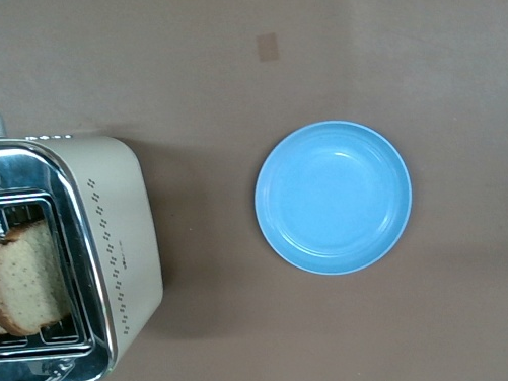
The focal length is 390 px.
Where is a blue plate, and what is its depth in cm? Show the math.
Pixel: (334, 201)
Edge pixels: (256, 197), (411, 197)
Apparent span = 411 − 256 = 155 px
True span ≈ 19.7 cm
Depth = focal length × true span ÷ apparent span = 390 × 19.7 ÷ 155 = 49.6 cm
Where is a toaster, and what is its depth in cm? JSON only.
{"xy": [79, 183], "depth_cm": 35.5}
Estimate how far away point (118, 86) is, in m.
0.483
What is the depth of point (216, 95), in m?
0.484
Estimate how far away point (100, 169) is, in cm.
39.8
